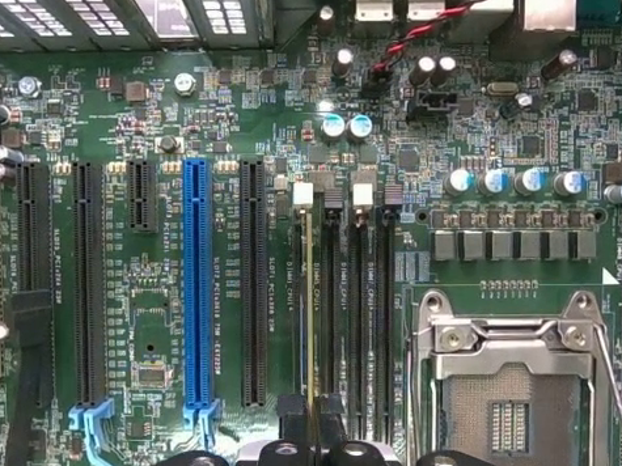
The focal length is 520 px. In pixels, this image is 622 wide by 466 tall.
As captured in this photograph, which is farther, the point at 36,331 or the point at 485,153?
the point at 485,153

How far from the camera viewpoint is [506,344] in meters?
0.192

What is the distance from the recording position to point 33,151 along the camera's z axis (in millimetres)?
191

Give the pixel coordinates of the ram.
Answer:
[308, 310]

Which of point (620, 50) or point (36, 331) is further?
point (620, 50)

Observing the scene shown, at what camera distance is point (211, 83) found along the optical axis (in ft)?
0.637

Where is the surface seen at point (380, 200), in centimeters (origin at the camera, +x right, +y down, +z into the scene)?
(2.5, -1.2, 19.3)

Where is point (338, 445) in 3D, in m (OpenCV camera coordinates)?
(0.006, 0.048, 0.114)

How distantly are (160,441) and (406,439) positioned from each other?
94mm

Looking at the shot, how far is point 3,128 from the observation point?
0.190 m

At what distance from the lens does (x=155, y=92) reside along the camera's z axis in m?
0.193

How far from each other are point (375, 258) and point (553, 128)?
0.272 ft

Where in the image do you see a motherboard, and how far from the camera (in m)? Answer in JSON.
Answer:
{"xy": [157, 323], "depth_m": 0.192}

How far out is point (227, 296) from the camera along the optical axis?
0.193 m

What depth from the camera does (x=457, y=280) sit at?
0.644ft

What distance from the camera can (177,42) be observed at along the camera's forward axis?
18.9 centimetres

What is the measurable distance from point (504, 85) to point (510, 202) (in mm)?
43

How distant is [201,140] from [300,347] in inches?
3.40
